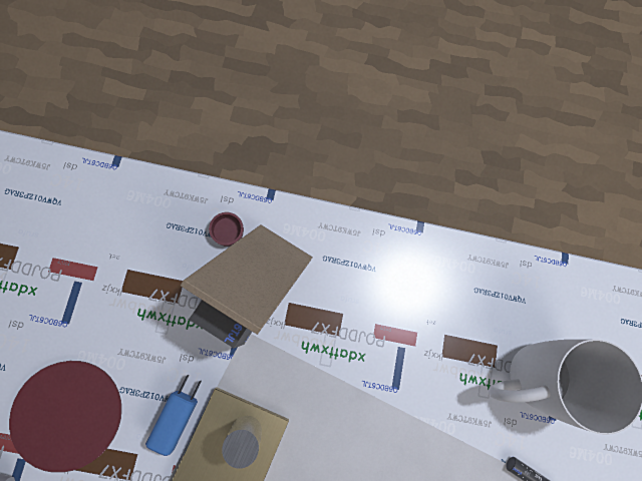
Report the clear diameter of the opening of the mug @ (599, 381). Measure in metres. 0.072
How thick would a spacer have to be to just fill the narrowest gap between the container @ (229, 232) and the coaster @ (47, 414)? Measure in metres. 0.157
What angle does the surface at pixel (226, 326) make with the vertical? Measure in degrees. 90
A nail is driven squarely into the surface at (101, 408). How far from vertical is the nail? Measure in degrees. 0
